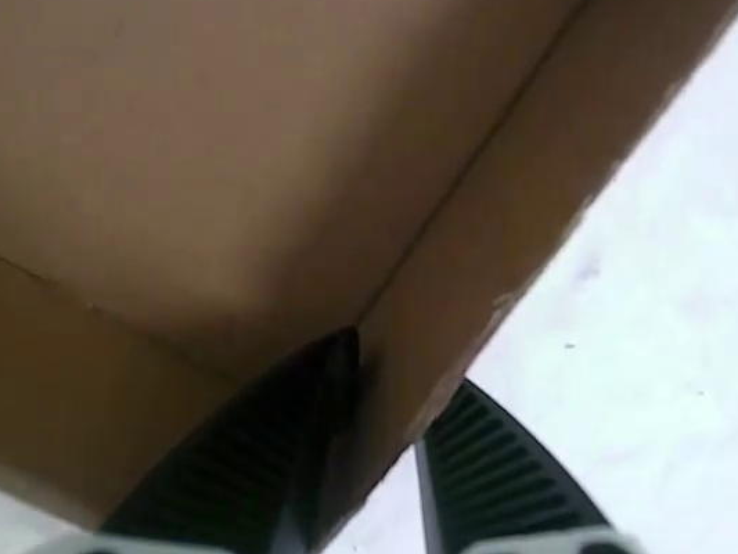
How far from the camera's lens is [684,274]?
0.159 meters

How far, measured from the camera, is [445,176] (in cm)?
13.9

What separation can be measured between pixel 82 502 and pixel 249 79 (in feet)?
0.289

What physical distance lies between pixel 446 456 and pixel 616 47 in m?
0.076

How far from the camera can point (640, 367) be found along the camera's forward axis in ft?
0.542

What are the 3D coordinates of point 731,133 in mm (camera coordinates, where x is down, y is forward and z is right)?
(-35, 149, 89)

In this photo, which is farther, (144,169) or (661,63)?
(144,169)

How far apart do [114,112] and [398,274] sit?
70 millimetres

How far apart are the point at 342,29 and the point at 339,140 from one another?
0.073 ft

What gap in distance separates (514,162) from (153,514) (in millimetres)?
86

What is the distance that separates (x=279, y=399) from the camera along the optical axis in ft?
0.373

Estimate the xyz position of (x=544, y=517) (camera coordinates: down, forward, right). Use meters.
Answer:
(0.034, 0.086, 0.025)

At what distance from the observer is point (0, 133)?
136 millimetres

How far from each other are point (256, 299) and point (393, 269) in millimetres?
33

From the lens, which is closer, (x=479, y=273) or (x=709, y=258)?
(x=479, y=273)

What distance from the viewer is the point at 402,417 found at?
0.108m

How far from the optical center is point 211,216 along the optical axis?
0.467 ft

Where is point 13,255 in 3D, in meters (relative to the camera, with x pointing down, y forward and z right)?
(-0.005, 0.142, -0.078)

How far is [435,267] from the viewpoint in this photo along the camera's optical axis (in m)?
0.127

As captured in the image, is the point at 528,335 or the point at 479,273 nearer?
the point at 479,273

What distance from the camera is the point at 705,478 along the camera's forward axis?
6.99 inches
